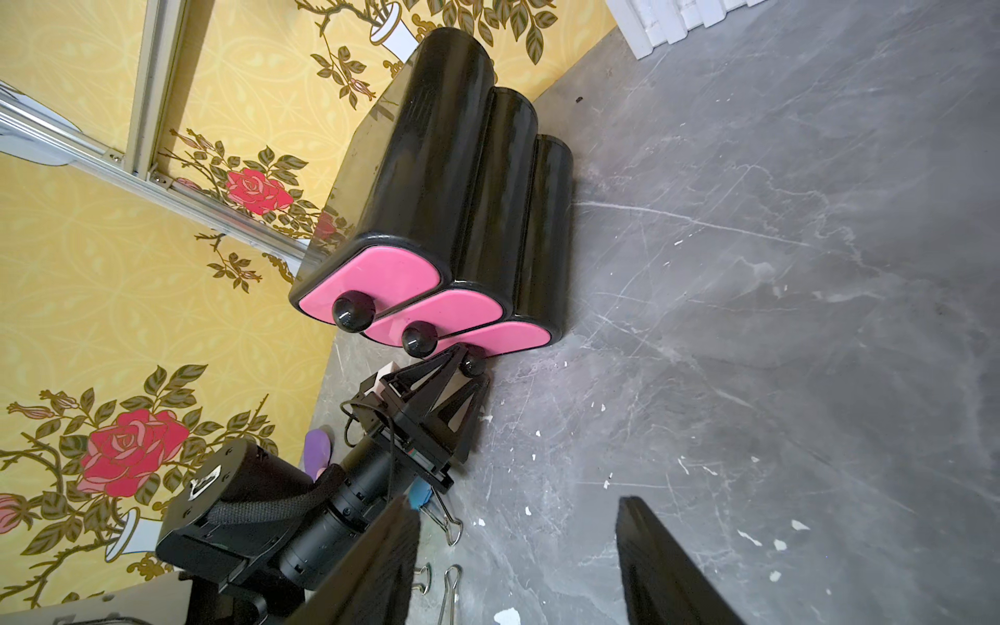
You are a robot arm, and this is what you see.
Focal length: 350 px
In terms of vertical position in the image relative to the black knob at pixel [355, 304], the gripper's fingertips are further down.
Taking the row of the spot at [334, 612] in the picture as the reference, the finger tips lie above it.
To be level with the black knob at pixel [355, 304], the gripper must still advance 17.6 cm.
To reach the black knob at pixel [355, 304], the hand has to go left.
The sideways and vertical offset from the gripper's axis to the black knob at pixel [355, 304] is 11.7 cm to the left and 2.5 cm down.
